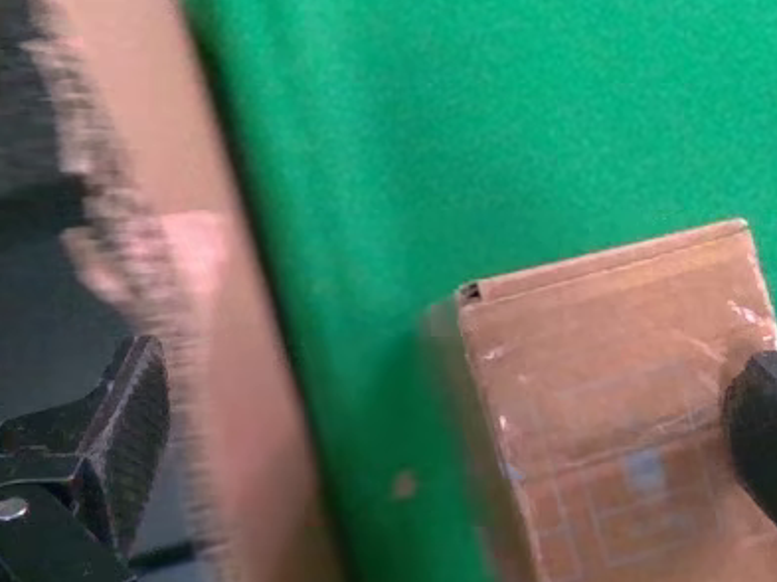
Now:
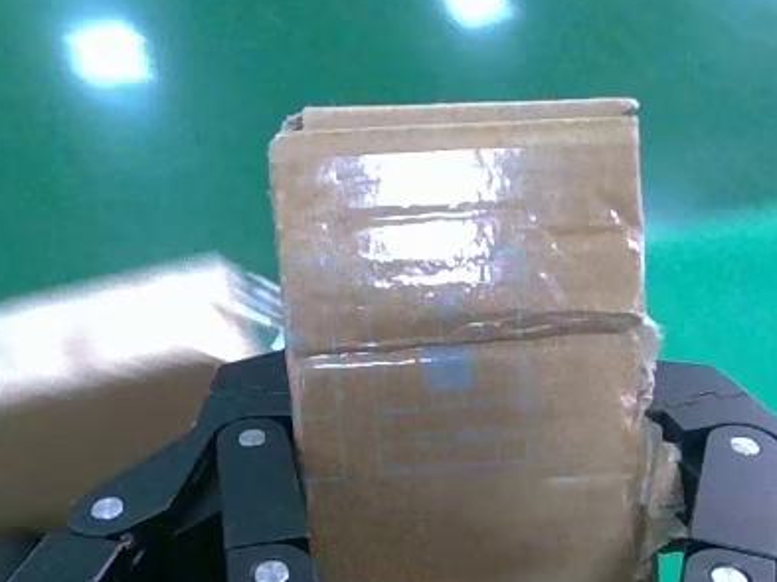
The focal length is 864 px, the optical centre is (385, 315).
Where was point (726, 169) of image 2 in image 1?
out of view
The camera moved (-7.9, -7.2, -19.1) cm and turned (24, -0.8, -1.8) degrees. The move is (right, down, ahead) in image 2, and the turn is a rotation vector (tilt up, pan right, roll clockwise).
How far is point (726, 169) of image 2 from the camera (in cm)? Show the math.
Match in image 1: out of view, so can't triangulate
Depth by eye ≈ 66.5 cm
